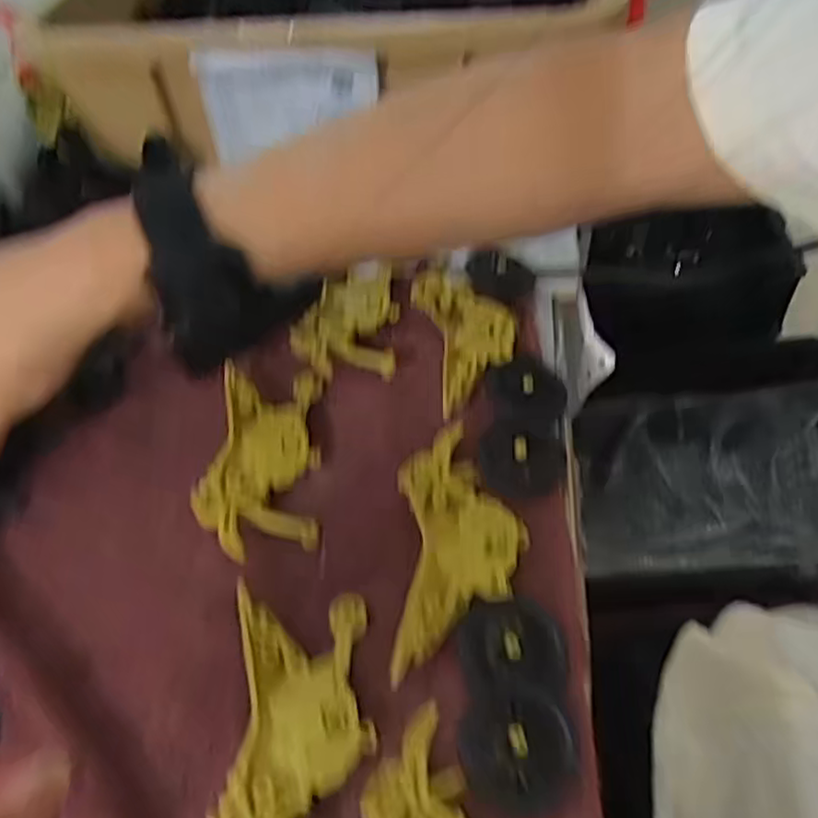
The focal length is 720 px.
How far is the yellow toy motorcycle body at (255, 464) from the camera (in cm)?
32.0
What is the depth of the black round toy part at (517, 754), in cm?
22.8
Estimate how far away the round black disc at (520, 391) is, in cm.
33.2
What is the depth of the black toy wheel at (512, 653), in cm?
25.3
